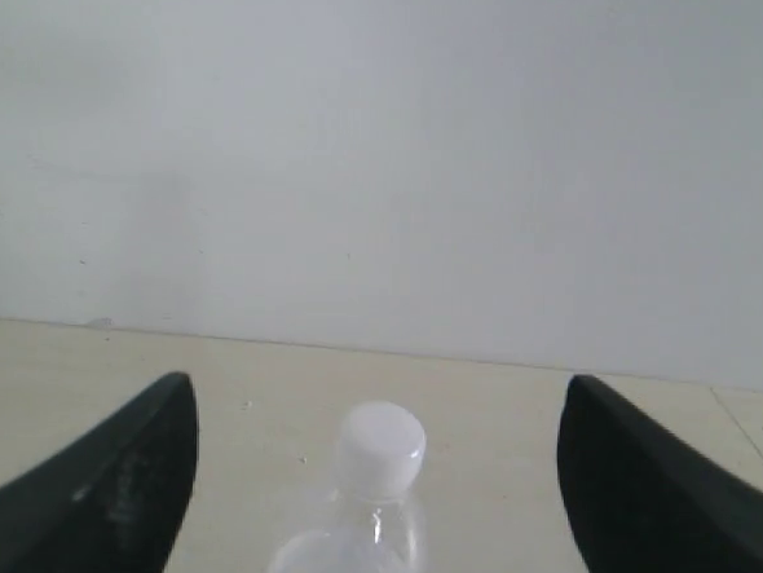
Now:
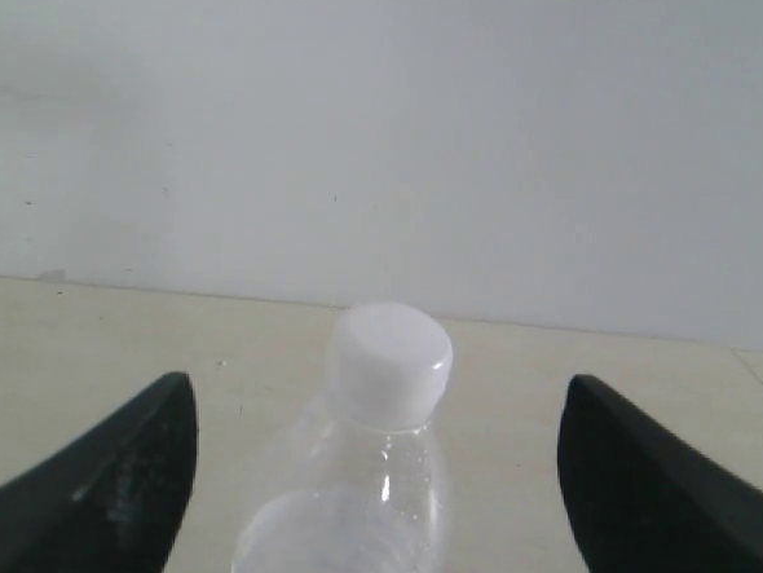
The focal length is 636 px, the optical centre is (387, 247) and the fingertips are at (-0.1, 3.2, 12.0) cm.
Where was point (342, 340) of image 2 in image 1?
[346, 434]
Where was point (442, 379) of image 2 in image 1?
[417, 464]
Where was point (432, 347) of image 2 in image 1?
[410, 441]
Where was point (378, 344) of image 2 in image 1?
[371, 439]
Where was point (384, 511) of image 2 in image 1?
[378, 549]
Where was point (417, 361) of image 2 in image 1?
[398, 452]
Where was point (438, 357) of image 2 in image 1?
[415, 448]
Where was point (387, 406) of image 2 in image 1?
[375, 484]
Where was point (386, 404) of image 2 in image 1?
[374, 483]
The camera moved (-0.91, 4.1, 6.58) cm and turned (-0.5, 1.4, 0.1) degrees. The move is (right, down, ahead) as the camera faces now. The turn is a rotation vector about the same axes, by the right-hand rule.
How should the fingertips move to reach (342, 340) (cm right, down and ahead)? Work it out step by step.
In image 1: (346, 434)
Lens distortion: small
Without the rotation = (346, 434) rotated by (0.5, -1.4, -0.1) degrees = (331, 428)
Disparity in y = 428 − 340 = 88 px
Pixels from centre = 428 − 247 = 181 px
Depth = (focal length × move down − pixels from centre × move ahead) / disparity = (636 × 4.1 − 181 × 6.58) / 88 = (2607.6 − 1190.98) / 88 = 1416.62 / 88 = 16.1 cm
Right of the camera = (x − centre x) × depth / focal length = (342 − 387) × 16.1 / 636 = -1.1 cm
Down from the camera = (y − centre y) × depth / focal length = (340 − 247) × 16.1 / 636 = 2.4 cm
Offset = (right, down, depth) − fingertips = (-1.1, 2.4, 16.1) − (-0.1, 3.2, 12.0) = (-1.0, -0.8, 4.1) cm
Between the fingers? no
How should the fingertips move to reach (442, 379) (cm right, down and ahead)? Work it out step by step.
In image 1: (417, 464)
Lens distortion: small
Without the rotation = (417, 464) rotated by (0.5, -1.4, -0.1) degrees = (402, 458)
Disparity in y = 458 − 379 = 79 px
Pixels from centre = 458 − 247 = 211 px
Depth = (focal length × move down − pixels from centre × move ahead) / disparity = (636 × 4.1 − 211 × 6.58) / 79 = (2607.6 − 1388.38) / 79 = 1219.22 / 79 = 15.4 cm
Right of the camera = (x − centre x) × depth / focal length = (442 − 387) × 15.4 / 636 = 1.3 cm
Down from the camera = (y − centre y) × depth / focal length = (379 − 247) × 15.4 / 636 = 3.2 cm
Offset = (right, down, depth) − fingertips = (1.3, 3.2, 15.4) − (-0.1, 3.2, 12.0) = (1.4, 0.0, 3.4) cm
Between the fingers? no
